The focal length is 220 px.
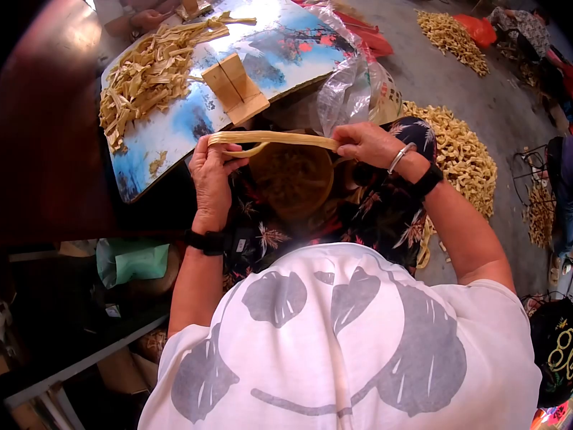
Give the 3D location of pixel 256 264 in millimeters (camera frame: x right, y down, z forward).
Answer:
(-61, 101, 442)

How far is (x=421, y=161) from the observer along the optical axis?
261 mm

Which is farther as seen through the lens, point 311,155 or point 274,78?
point 311,155

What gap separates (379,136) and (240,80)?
0.901 feet

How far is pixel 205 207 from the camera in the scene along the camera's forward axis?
0.306 m

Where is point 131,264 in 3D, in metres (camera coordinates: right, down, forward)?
(-0.499, 0.145, 0.566)

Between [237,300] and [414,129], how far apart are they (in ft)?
1.433

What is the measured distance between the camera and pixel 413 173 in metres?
0.267

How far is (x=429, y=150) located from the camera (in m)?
0.364

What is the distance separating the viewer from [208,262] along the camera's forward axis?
30.5cm

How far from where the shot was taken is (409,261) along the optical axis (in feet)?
1.296

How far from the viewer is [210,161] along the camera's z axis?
1.008 feet

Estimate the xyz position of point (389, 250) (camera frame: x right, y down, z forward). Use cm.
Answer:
(20.3, 6.8, 40.1)

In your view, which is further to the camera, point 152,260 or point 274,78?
point 152,260

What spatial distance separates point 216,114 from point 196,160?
12.5 centimetres

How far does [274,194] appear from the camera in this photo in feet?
2.241

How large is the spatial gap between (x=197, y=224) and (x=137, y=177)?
0.213 meters

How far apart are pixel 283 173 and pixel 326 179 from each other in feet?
0.528

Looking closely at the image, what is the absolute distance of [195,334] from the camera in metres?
0.232

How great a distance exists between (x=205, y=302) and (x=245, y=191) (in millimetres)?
279
